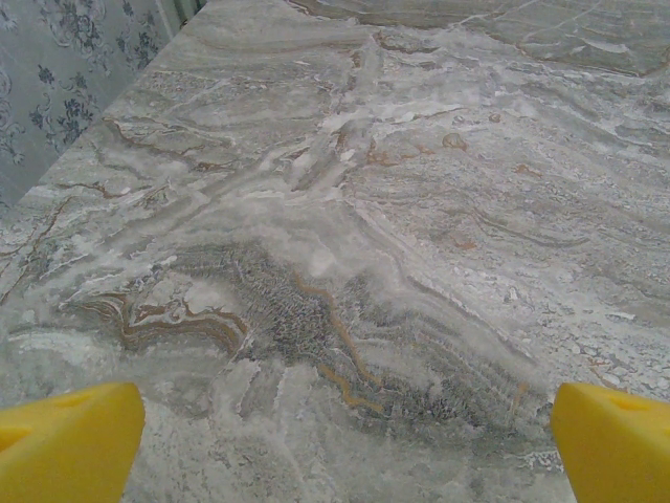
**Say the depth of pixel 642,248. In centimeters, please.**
17.9

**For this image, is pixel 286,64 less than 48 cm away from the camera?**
yes

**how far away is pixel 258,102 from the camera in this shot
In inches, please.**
10.7

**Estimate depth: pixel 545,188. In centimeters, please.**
20.6

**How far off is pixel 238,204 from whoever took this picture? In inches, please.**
8.4

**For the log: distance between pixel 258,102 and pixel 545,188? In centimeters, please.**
18.5

